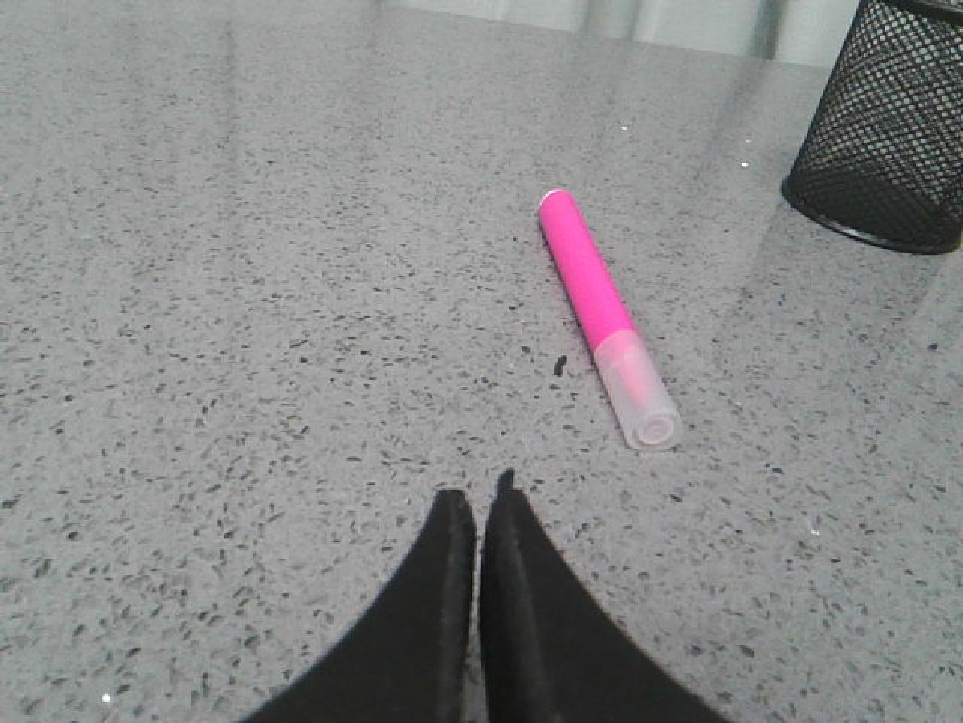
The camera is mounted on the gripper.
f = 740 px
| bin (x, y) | (888, 127) |
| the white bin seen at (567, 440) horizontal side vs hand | no white bin visible |
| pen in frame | Y |
